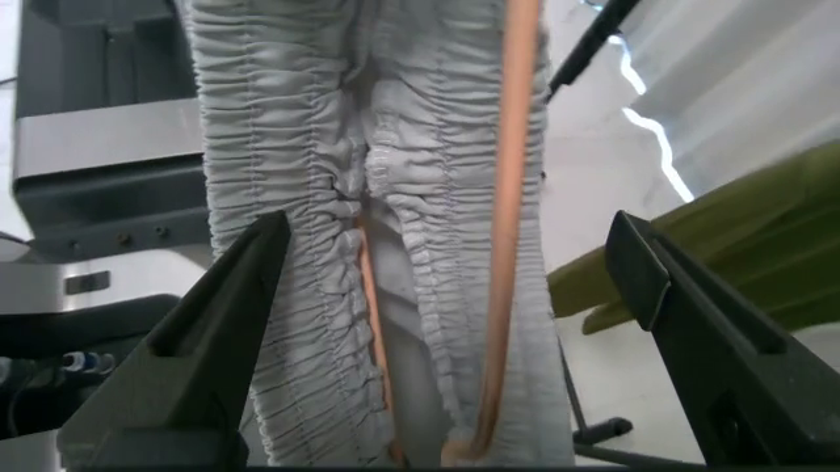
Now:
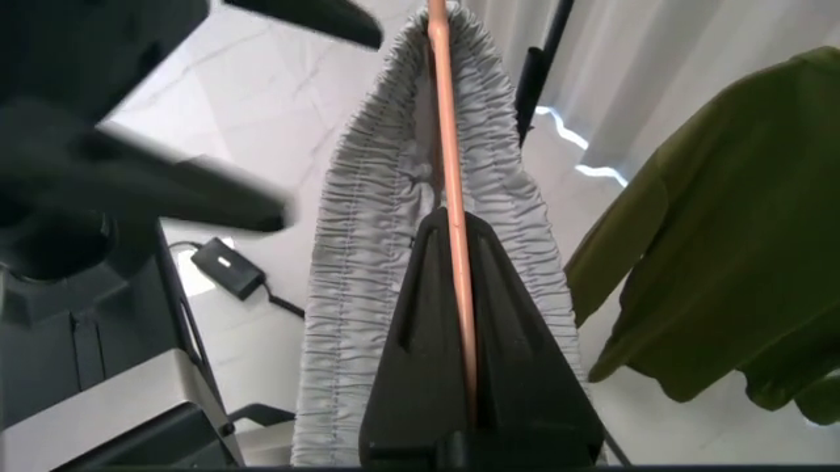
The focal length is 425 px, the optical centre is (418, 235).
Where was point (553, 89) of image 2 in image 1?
[635, 21]
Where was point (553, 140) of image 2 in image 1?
[612, 77]
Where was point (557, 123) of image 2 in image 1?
[623, 59]
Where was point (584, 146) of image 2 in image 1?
[641, 90]
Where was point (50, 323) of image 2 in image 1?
[80, 27]
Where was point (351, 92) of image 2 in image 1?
out of view
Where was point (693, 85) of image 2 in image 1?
[788, 56]
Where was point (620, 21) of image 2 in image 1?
out of view
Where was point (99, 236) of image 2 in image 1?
out of view
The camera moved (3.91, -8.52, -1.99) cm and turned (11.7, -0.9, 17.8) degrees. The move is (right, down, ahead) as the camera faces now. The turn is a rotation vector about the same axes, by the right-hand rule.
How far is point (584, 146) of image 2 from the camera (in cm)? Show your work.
Match in image 1: (641, 90)
Lens distortion: small
With the camera's turn undone = (641, 90) rotated by (-11.7, 0.9, -17.8) degrees = (596, 122)
Disparity in y = 122 - 146 = -24 px
Pixels from centre = 122 - 235 = -113 px
Depth = (focal length · move down - pixels from centre · move ahead) / disparity = (425 · (-8.52) - (-113) · (-1.99)) / (-24) = (-3621 - 224.87) / (-24) = -3845.87 / (-24) = 160.2 cm
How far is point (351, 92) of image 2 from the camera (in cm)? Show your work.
Match in image 1: out of view, so can't triangulate
Depth by eye ≈ 172.8 cm
